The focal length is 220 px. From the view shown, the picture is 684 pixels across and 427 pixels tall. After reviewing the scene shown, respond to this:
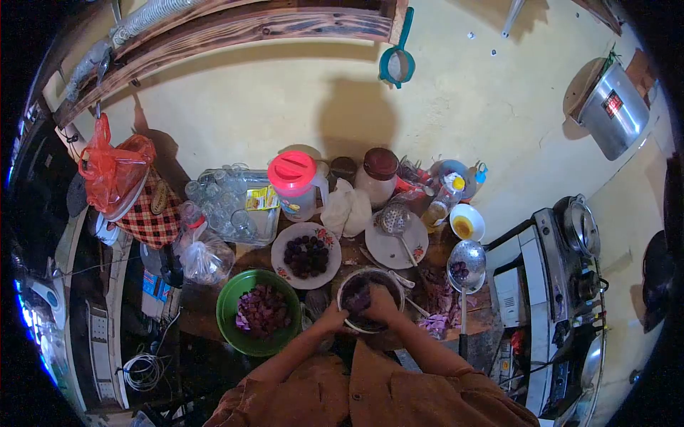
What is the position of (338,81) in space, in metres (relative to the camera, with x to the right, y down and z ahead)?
(-0.019, -0.314, 0.479)

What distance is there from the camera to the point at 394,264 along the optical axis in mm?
669

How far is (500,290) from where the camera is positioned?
4.556 feet

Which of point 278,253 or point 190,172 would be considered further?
point 190,172

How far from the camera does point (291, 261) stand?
64.4cm

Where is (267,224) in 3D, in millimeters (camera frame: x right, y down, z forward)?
(-272, 57, 724)

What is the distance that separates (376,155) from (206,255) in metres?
0.596

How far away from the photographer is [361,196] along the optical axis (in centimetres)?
65.4

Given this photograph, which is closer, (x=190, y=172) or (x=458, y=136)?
(x=458, y=136)

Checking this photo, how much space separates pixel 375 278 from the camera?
22.37 inches

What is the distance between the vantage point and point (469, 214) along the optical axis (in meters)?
0.736

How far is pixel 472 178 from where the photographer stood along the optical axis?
2.406ft

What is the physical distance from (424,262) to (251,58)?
0.796 meters

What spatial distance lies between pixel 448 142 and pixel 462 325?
0.578m

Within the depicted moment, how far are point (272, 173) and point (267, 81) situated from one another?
0.252 meters

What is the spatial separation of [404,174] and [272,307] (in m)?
0.597

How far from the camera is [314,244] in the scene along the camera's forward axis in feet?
2.239

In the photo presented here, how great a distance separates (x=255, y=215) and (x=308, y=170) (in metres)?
0.316

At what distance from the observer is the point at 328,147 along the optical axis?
2.217ft

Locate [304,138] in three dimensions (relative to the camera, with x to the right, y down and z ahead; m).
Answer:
(-0.131, -0.215, 0.650)
